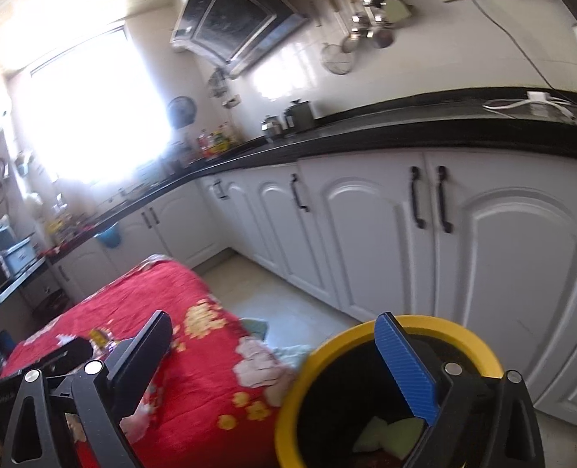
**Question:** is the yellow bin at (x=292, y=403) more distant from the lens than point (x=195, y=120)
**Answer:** no

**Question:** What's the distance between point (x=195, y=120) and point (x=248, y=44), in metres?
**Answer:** About 1.106 m, straight-line.

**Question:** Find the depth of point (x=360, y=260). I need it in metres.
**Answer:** Looks like 0.696 m.

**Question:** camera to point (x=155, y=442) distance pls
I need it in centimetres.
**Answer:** 17.8 cm from the camera.

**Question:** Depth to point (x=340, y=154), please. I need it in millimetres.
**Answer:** 556 mm or so.

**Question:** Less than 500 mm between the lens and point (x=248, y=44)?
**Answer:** no

